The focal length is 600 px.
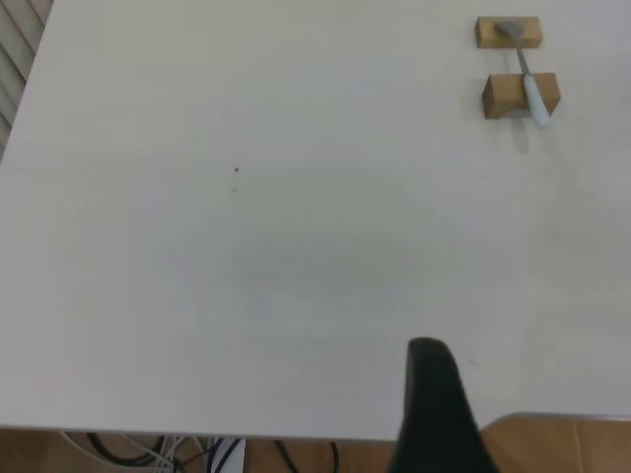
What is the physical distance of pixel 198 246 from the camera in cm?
50.7

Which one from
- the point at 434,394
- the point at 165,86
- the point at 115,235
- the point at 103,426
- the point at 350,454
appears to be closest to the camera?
the point at 434,394

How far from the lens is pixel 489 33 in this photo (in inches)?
23.40

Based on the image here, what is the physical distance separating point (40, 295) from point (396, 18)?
1.401 ft

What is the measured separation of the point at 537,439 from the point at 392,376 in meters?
0.857

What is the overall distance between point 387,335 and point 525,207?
0.168 m

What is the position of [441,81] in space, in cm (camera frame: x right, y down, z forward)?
(11.4, -15.6, 58.3)

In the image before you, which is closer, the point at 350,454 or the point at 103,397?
the point at 103,397

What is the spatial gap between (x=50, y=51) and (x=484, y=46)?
1.410 feet

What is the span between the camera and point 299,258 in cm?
50.0

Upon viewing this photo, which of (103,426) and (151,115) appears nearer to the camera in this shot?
(103,426)

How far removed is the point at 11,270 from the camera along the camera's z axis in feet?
1.639

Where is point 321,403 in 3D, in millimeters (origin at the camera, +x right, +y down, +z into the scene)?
(0, 119, 448)

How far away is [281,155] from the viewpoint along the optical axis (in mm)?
548

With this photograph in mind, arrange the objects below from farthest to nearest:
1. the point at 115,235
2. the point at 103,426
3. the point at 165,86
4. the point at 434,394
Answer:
the point at 165,86
the point at 115,235
the point at 103,426
the point at 434,394

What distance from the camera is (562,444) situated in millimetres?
1175

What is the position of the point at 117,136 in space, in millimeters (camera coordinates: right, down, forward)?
(-188, -99, 559)

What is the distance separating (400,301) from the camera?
0.482m

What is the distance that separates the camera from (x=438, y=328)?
472mm

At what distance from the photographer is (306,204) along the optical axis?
0.524m

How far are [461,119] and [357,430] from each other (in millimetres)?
298

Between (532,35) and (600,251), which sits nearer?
(600,251)

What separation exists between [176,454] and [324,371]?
0.829m
